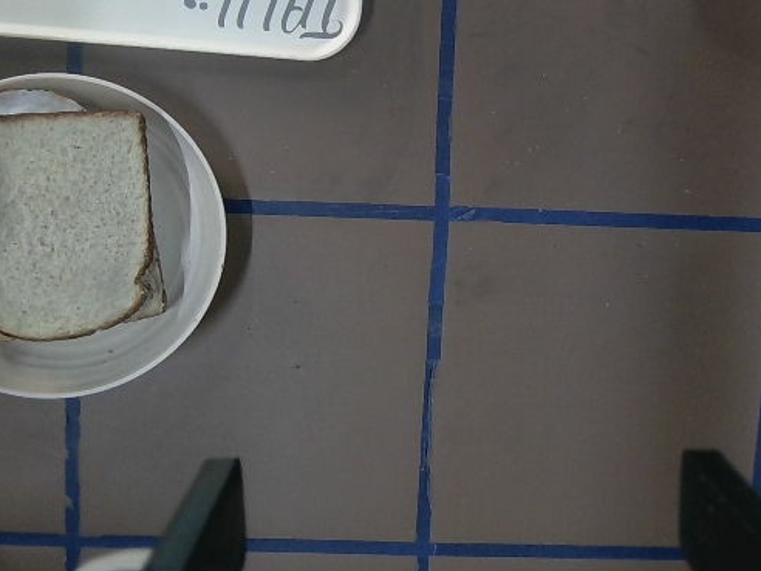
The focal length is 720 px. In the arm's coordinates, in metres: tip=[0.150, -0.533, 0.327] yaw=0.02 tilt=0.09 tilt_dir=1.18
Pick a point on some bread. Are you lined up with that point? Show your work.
Bread: pixel (54, 214)
Going straight down, the gripper lands at: (406, 280)
Gap right in the image ≈ -0.219 m
Gap up in the image ≈ 0.051 m
Image right, in the arm's axes = (cos(yaw), sin(yaw)) = (cos(0.02), sin(0.02)) = (1.000, 0.020)
Image up, in the arm's axes = (-sin(yaw), cos(yaw)) = (-0.020, 1.000)
Move = gap right × image right + gap up × image up = -0.219 × (1.000, 0.020) + 0.051 × (-0.020, 1.000) = (-0.220, 0.047) m
Goal = tip + move = (0.150, -0.533) + (-0.220, 0.047) = (-0.070, -0.486) m
Distance to move = √((-0.220)² + 0.047²) = 0.225 m
Lined up (within 0.02 m)? 0.225 ≥ 0.02, so no
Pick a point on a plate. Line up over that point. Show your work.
Plate: pixel (99, 361)
Going straight down, the gripper lands at: (406, 280)
Gap right in the image ≈ -0.202 m
Gap up in the image ≈ -0.046 m
Image right, in the arm's axes = (cos(yaw), sin(yaw)) = (cos(0.02), sin(0.02)) = (1.000, 0.020)
Image up, in the arm's axes = (-sin(yaw), cos(yaw)) = (-0.020, 1.000)
Move = gap right × image right + gap up × image up = -0.202 × (1.000, 0.020) + (-0.046) × (-0.020, 1.000) = (-0.201, -0.050) m
Goal = tip + move = (0.150, -0.533) + (-0.201, -0.050) = (-0.051, -0.583) m
Distance to move = √((-0.201)² + (-0.050)²) = 0.207 m
Already lined up (within 0.02 m)? 0.207 ≥ 0.02, so no
